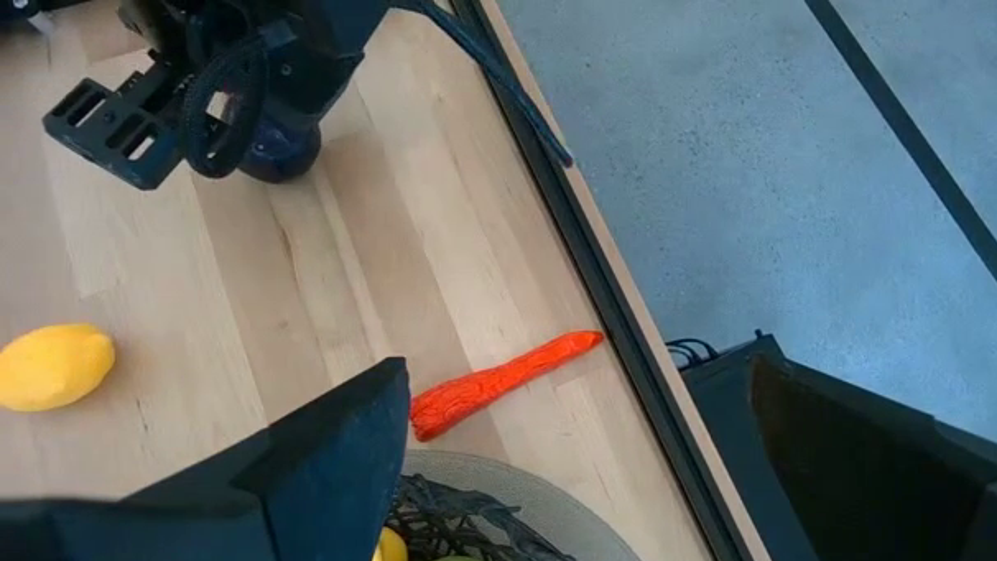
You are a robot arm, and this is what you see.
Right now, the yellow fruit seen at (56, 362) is 37 centimeters from the gripper tips.
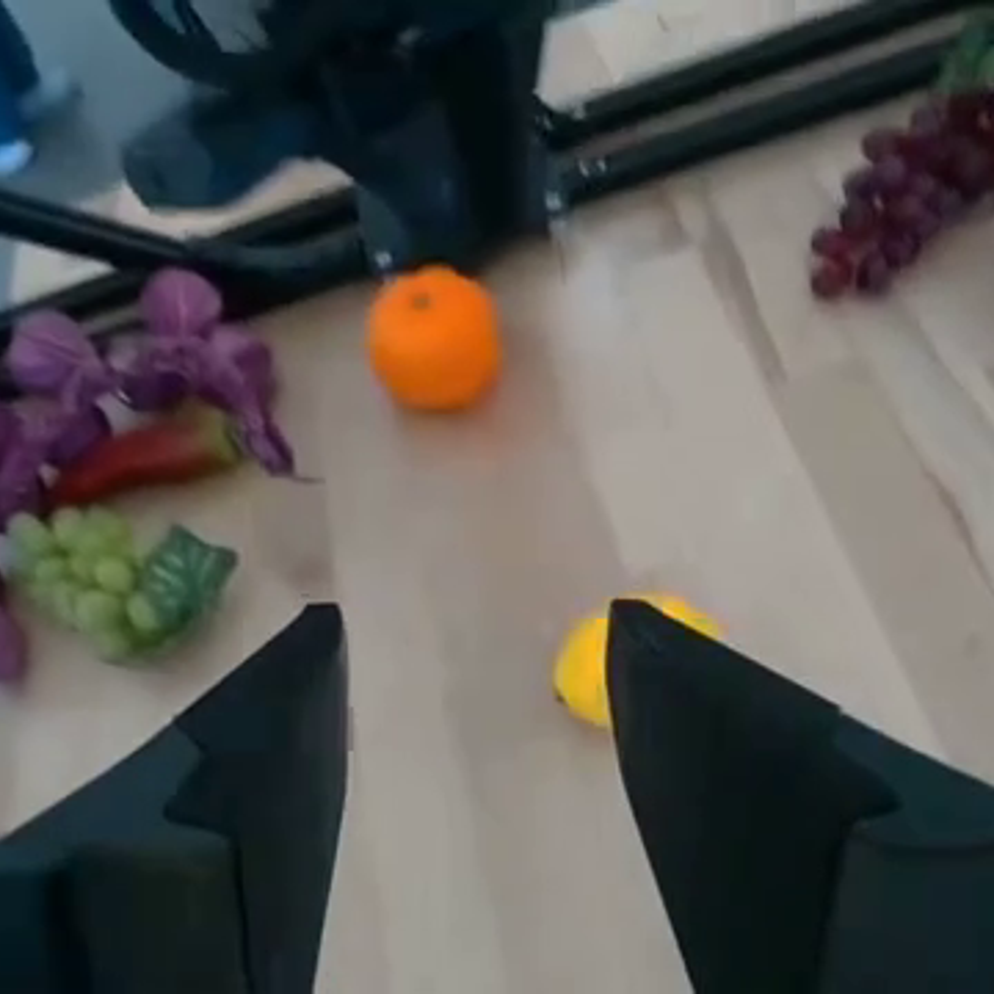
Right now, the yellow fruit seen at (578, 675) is 27 centimeters from the gripper tips.
